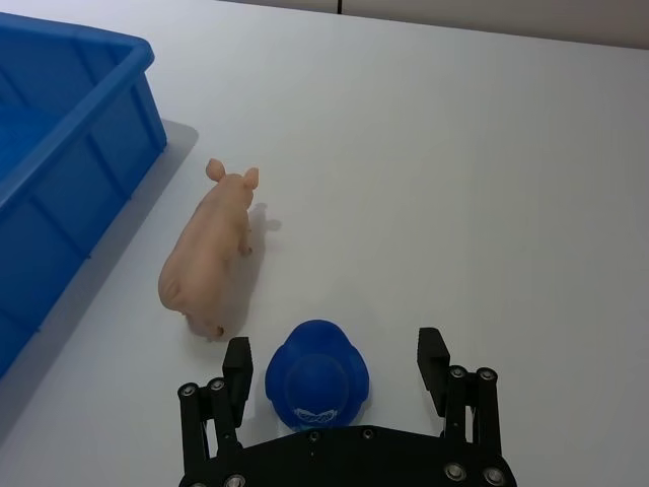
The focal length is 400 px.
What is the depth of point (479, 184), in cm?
27.8
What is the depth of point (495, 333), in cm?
21.6
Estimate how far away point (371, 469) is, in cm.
10.2
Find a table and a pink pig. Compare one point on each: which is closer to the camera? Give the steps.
Table: pixel (486, 183), depth ≈ 27.9 cm
Pink pig: pixel (207, 267), depth ≈ 18.2 cm
Comparison: 18.2 < 27.9
Answer: pink pig
